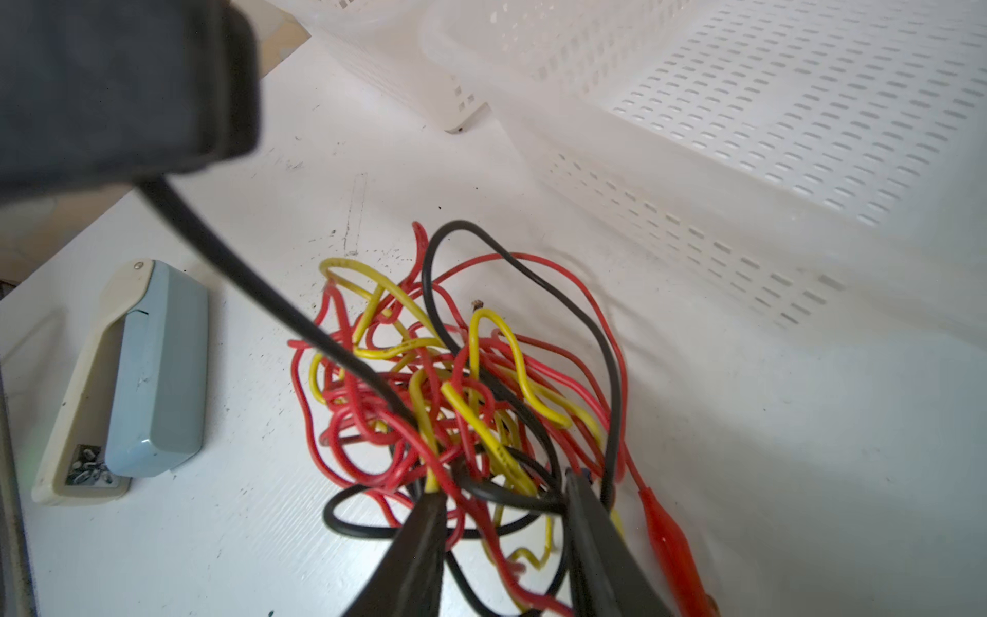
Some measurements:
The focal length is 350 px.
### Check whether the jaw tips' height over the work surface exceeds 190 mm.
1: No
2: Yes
1: No

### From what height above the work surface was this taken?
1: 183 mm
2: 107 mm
1: 183 mm

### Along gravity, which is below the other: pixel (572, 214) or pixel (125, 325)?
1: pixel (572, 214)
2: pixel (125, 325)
1: pixel (572, 214)

